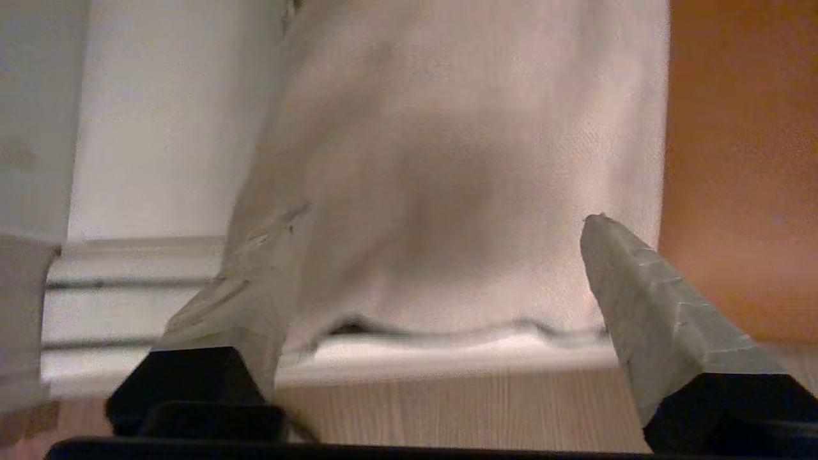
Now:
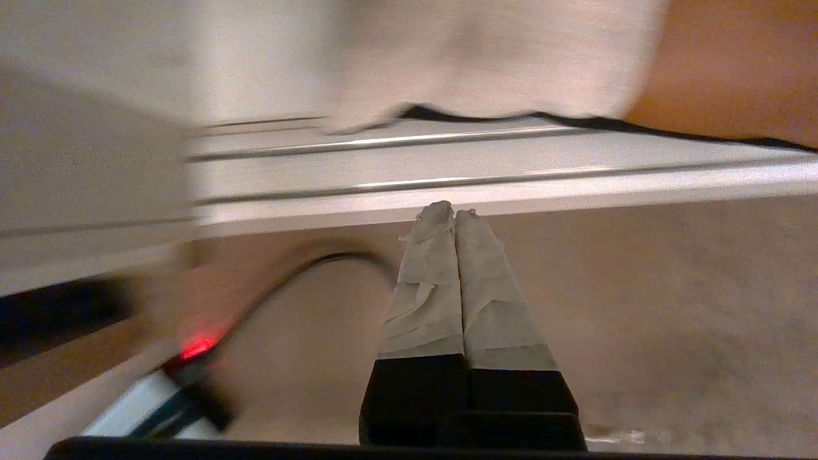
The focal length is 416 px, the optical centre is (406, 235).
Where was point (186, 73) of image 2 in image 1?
[48, 182]
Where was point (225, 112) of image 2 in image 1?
[100, 232]
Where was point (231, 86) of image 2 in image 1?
[115, 200]
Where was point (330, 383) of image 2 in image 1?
out of view
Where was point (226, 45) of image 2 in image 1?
[119, 151]
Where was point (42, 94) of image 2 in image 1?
out of view
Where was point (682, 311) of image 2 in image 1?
out of view
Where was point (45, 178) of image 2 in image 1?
out of view
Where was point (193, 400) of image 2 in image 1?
out of view
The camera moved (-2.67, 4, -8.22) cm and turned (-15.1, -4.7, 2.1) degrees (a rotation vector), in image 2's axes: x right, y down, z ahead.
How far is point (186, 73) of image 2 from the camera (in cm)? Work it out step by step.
In image 1: (48, 182)
Lens distortion: small
Corrected for the turn = (48, 182) rotated by (15.1, 4.7, -2.1) degrees = (80, 85)
Disparity in x = 80 − 186 = -106 px
Pixels from centre = 80 − 406 = -326 px
Depth = (focal length × move right − pixels from centre × move ahead) / disparity = (416 × (-2.67) − (-326) × (-8.22)) / (-106) = (-1110.72 − 2679.72) / (-106) = -3790.44 / (-106) = 35.8 cm
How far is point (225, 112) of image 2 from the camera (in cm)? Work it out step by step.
In image 1: (100, 232)
Lens distortion: small
Corrected for the turn = (100, 232) rotated by (15.1, 4.7, -2.1) degrees = (139, 133)
Disparity in x = 139 − 225 = -86 px
Pixels from centre = 139 − 406 = -267 px
Depth = (focal length × move right − pixels from centre × move ahead) / disparity = (416 × (-2.67) − (-267) × (-8.22)) / (-86) = (-1110.72 − 2194.74) / (-86) = -3305.46 / (-86) = 38.4 cm
